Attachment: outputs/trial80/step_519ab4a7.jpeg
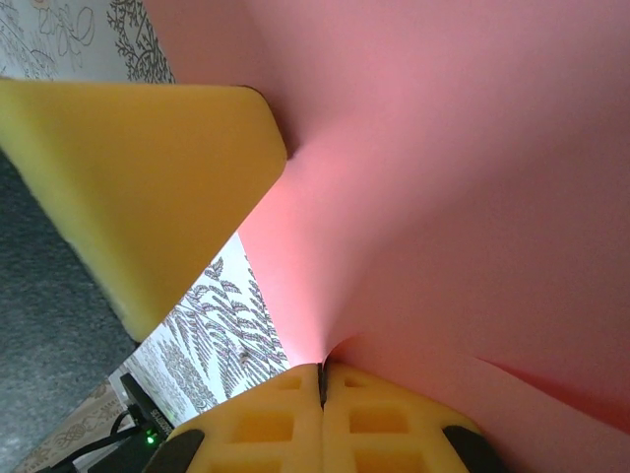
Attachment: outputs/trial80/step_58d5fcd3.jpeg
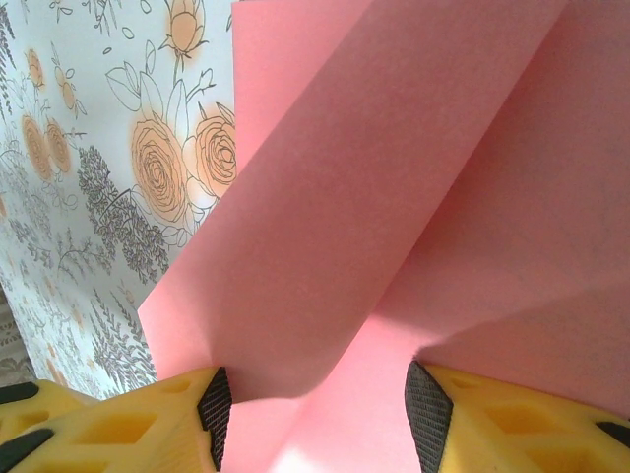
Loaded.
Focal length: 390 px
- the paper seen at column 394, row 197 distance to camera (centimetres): 6.8
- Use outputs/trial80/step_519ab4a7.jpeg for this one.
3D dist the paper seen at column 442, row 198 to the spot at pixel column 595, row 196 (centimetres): 1.8
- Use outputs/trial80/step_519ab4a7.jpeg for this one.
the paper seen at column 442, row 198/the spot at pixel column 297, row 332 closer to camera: paper seen at column 442, row 198
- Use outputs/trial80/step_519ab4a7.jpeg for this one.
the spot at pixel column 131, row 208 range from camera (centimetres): 4.8
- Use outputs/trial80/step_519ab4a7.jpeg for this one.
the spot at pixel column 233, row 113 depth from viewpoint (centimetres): 6.1
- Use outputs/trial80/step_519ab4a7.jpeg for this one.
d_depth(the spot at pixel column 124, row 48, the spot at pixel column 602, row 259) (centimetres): 6.4
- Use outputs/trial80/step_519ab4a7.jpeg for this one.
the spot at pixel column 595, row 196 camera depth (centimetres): 4.0
